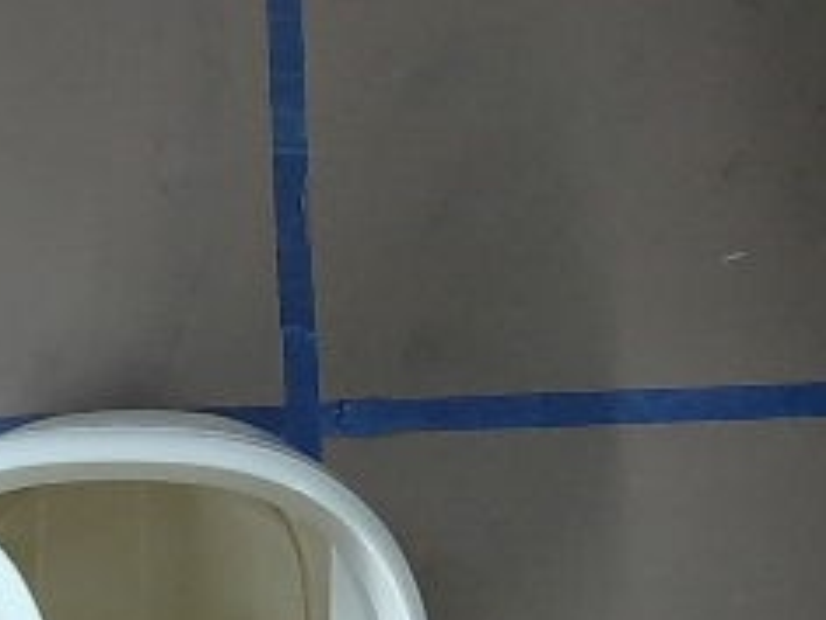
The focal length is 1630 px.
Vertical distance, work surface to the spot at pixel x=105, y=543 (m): 0.02
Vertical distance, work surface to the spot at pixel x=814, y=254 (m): 0.00
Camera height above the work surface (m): 0.47
